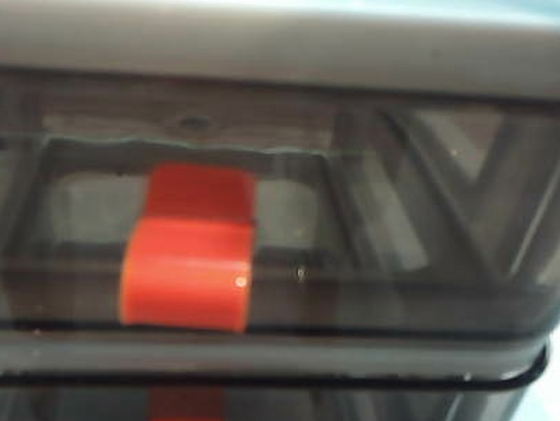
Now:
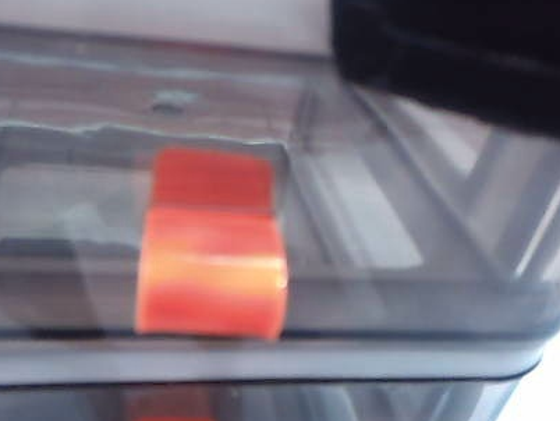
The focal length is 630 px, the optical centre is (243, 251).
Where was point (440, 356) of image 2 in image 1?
[420, 345]
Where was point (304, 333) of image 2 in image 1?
[291, 323]
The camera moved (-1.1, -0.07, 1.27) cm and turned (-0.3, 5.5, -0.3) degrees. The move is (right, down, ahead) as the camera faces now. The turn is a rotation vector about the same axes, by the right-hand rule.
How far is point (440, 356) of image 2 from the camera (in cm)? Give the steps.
Match in image 1: (420, 345)
Lens distortion: small
Corrected for the turn = (420, 345) rotated by (0.3, -5.5, 0.3) degrees = (356, 340)
Disparity in x = 356 - 440 = -84 px
Pixels from centre = 356 - 243 = 113 px
Depth = (focal length · move right - pixels from centre · move ahead) / disparity = (630 · (-1.1) - 113 · 1.27) / (-84) = (-693 - 143.51) / (-84) = -836.51 / (-84) = 10.0 cm
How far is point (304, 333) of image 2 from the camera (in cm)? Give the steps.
Match in image 1: (291, 323)
Lens distortion: small
Corrected for the turn = (291, 323) rotated by (0.3, -5.5, 0.3) degrees = (230, 320)
Disparity in x = 230 - 304 = -74 px
Pixels from centre = 230 - 243 = -13 px
Depth = (focal length · move right - pixels from centre · move ahead) / disparity = (630 · (-1.1) - (-13) · 1.27) / (-74) = (-693 - (-16.51)) / (-74) = -676.49 / (-74) = 9.1 cm
